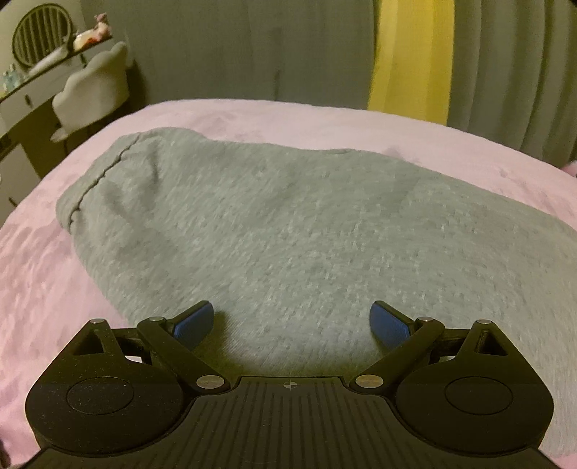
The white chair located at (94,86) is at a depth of 819 mm.
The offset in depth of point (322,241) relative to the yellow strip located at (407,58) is -534 mm.
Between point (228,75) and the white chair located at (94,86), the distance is 644 mm.
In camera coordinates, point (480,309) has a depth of 161 mm.
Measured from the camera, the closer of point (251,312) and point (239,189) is point (251,312).
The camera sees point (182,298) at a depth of 181 mm.
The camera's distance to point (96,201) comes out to 196 mm.
